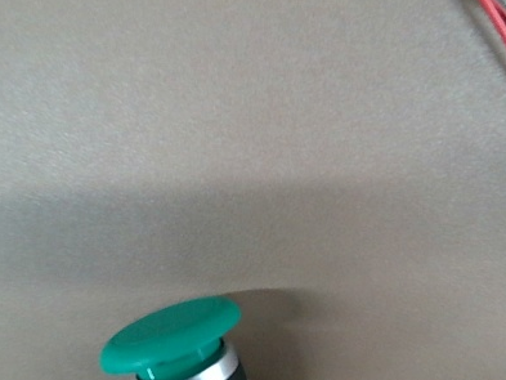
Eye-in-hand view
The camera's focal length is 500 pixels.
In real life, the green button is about 3.8 cm long.
